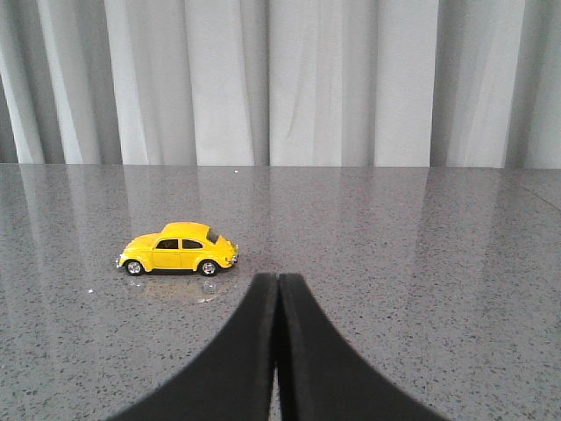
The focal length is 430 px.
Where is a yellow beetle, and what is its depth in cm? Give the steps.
Pixel: (191, 246)
Opposite edges: (125, 248), (238, 249)
Span in the image = √((238 − 125)² + (249 − 248)²) = 113 px
Real span ≈ 10.3 cm
Depth = focal length × real span ÷ span in the image = 430 × 10.3 ÷ 113 = 39.2 cm
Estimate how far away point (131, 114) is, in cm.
74.7
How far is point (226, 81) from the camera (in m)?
0.713
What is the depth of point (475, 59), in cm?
67.3
